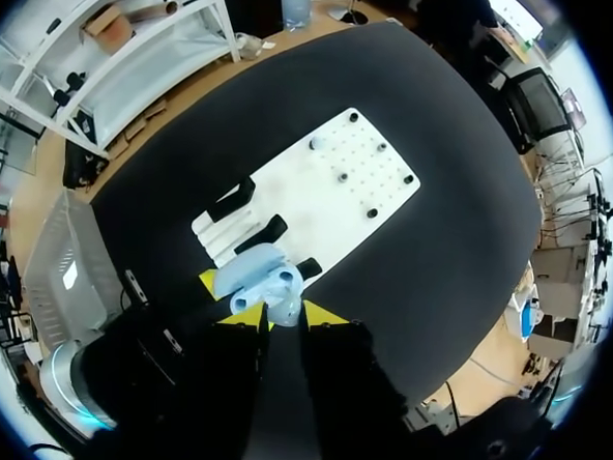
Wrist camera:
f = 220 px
Guess how far pixel (410, 376) is from the lens. In millimeters, please. Roughly is fine.
Answer: 266 millimetres
Depth reading at pixel (268, 117)? In millimeters, please. Roughly is fine.
Answer: 293 millimetres
Depth of pixel (441, 341) from the viewer? In millimeters, please. Roughly is fine.
Answer: 276 millimetres
What's the depth of pixel (424, 216) in this frame? In millimeters, please. Roughly is fine.
Answer: 292 millimetres
